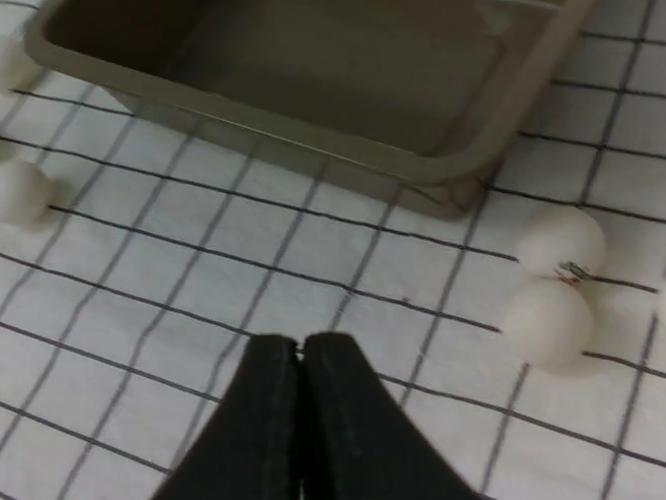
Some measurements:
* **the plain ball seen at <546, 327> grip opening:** 37 millimeters.
